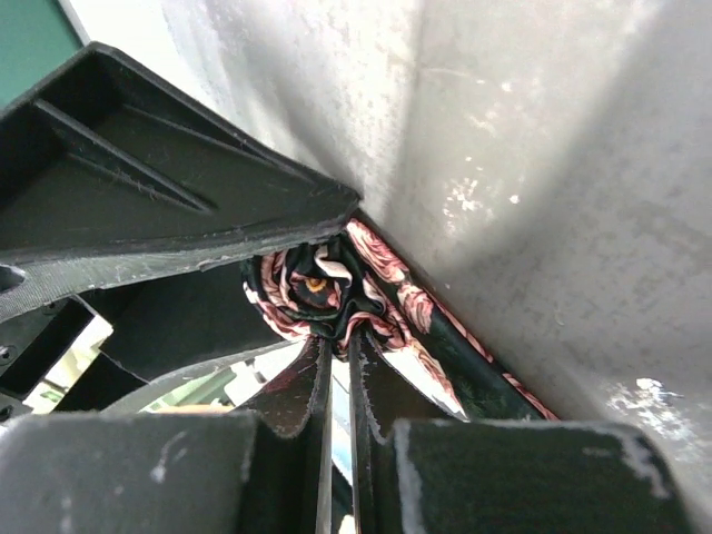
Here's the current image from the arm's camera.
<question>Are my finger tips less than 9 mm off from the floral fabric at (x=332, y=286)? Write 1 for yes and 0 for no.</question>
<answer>0</answer>
